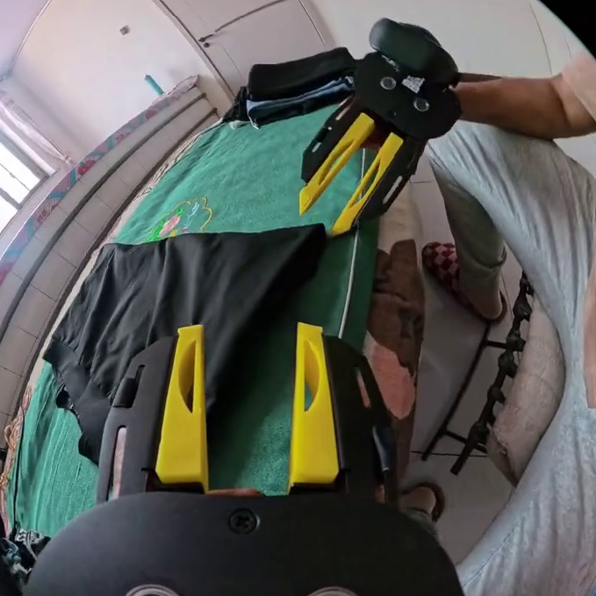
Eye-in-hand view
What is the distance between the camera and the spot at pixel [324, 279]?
That's 319mm.
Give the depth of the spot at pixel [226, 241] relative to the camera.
Approximately 393mm.
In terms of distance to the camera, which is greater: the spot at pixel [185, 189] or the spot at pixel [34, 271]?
The farther one is the spot at pixel [34, 271].
